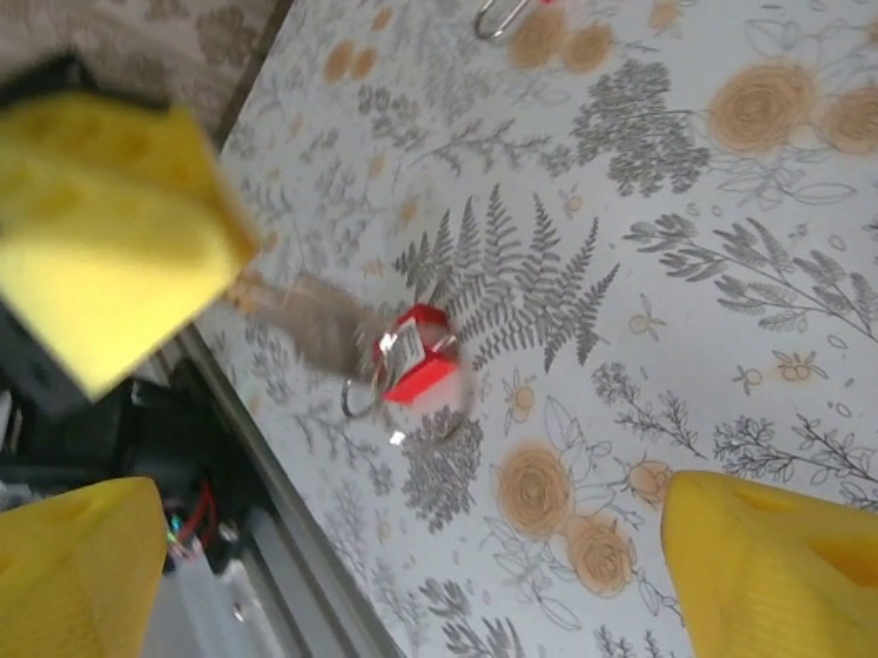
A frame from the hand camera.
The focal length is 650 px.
Is the red box-shaped plastic padlock near column 424, row 354 more than 2 inches in width?
A) Yes B) No
B) No
